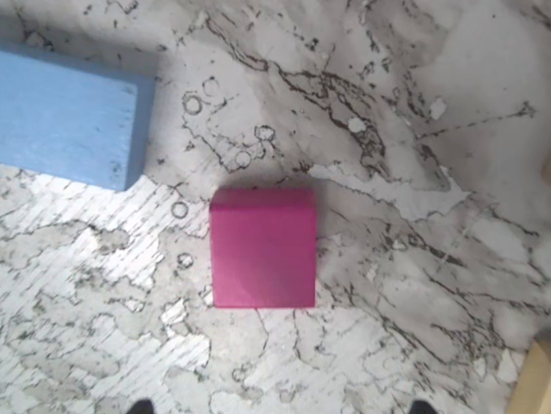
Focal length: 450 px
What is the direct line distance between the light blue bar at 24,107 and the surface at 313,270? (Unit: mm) 87
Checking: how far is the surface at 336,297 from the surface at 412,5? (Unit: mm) 86
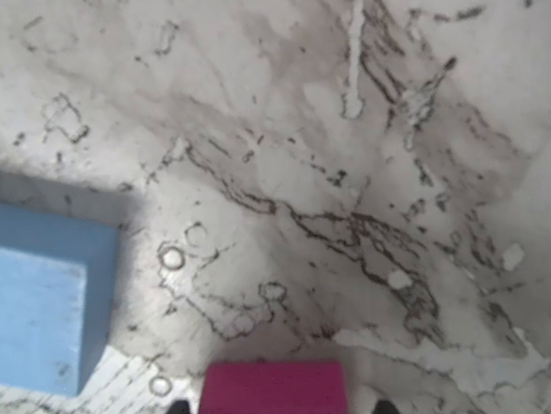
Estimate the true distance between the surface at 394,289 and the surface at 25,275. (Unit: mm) 71
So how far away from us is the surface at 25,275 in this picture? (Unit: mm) 82
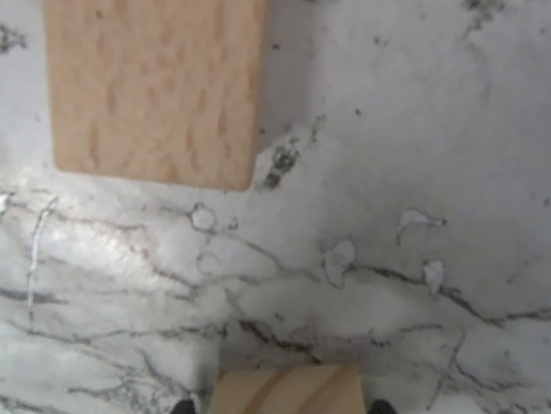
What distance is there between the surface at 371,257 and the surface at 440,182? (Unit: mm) 19
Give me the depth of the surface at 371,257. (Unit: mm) 88
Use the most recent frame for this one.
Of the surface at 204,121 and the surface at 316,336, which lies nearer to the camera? surface at 204,121
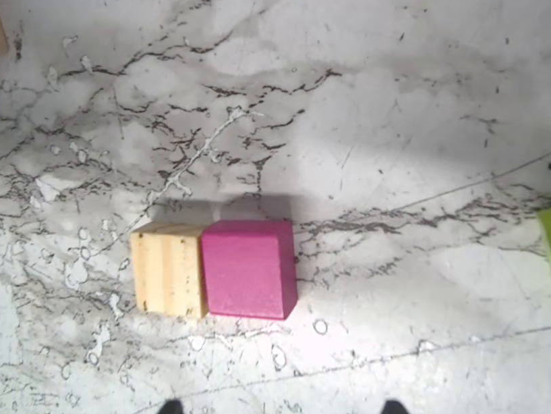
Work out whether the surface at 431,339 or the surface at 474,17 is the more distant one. surface at 431,339
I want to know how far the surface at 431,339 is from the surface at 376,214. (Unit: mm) 44
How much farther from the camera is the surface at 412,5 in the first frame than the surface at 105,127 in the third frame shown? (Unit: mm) 56
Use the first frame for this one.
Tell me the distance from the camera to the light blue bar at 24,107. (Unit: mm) 117
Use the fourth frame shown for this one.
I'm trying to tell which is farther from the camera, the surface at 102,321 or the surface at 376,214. surface at 102,321
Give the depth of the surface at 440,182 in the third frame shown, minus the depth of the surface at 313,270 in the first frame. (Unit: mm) -48
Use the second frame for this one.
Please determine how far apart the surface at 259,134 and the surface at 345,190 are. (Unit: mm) 20
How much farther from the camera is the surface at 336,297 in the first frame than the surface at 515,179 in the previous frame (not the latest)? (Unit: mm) 68
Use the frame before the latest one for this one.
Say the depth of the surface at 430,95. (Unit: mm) 75
